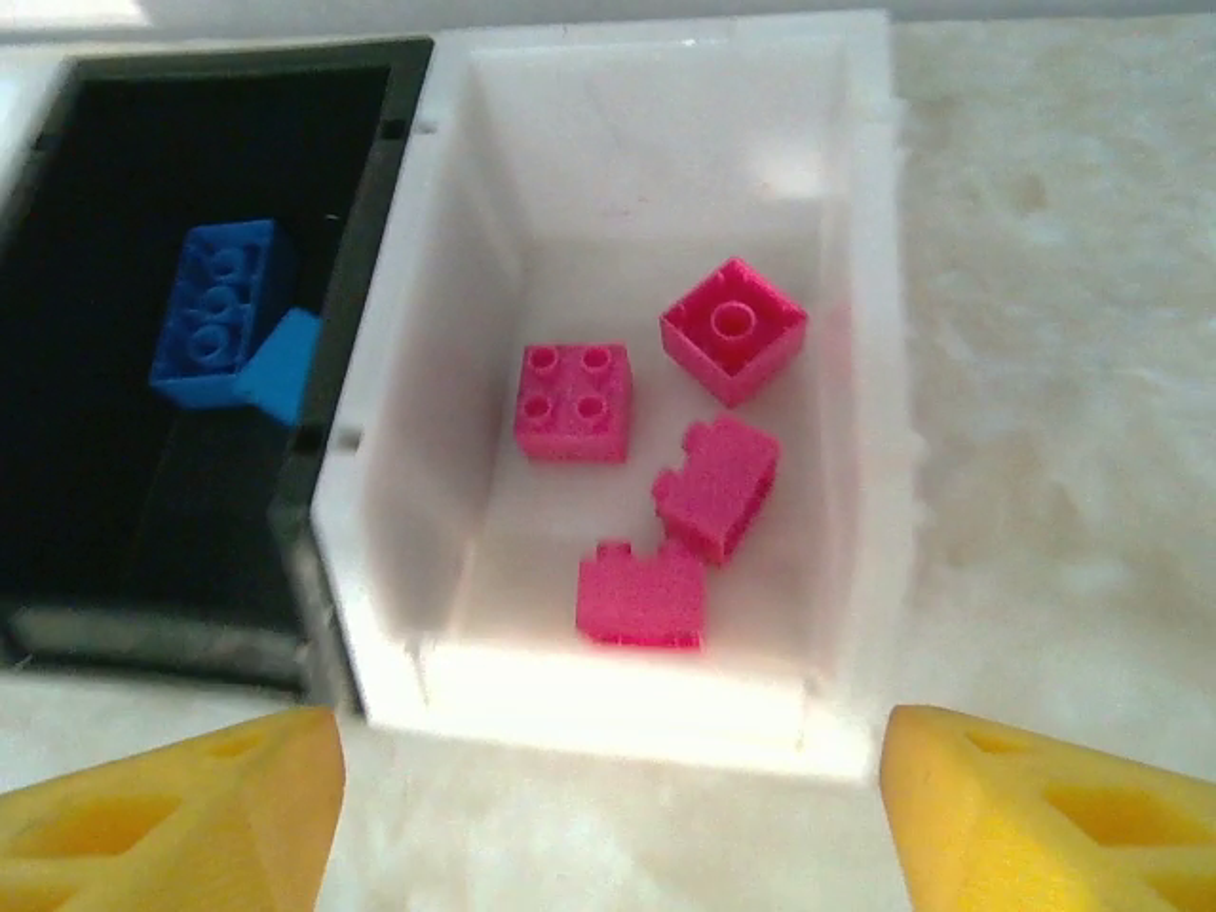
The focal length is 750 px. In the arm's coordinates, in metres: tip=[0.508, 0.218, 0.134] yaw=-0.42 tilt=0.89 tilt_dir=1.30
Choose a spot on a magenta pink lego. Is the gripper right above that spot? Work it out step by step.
Magenta pink lego: at (707, 502)
Going straight down, the gripper lands at: (686, 775)
Error right in the picture ≈ 0.011 m
Error up in the picture ≈ 0.064 m
Picture right, in the arm's axes = (cos(yaw), sin(yaw)) = (cos(-0.42), sin(-0.42)) = (0.913, -0.408)
Picture up, in the arm's axes = (-sin(yaw), cos(yaw)) = (0.408, 0.913)
Move = error right × picture right + error up × picture up = 0.011 × (0.913, -0.408) + 0.064 × (0.408, 0.913) = (0.036, 0.054) m
Target = tip + move = (0.508, 0.218) + (0.036, 0.054) = (0.544, 0.272) m
Distance to move = √(0.036² + 0.054²) = 0.065 m
Lined up (within 0.02 m)? 0.065 ≥ 0.02, so no
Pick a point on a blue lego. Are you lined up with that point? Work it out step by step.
Blue lego: at (234, 280)
Going straight down, the gripper lands at: (686, 775)
Error right in the picture ≈ -0.147 m
Error up in the picture ≈ 0.158 m
Picture right, in the arm's axes = (cos(yaw), sin(yaw)) = (cos(-0.42), sin(-0.42)) = (0.913, -0.408)
Picture up, in the arm's axes = (-sin(yaw), cos(yaw)) = (0.408, 0.913)
Move = error right × picture right + error up × picture up = -0.147 × (0.913, -0.408) + 0.158 × (0.408, 0.913) = (-0.070, 0.204) m
Target = tip + move = (0.508, 0.218) + (-0.070, 0.204) = (0.438, 0.422) m
Distance to move = √((-0.070)² + 0.204²) = 0.216 m
Lined up (within 0.02 m)? 0.216 ≥ 0.02, so no
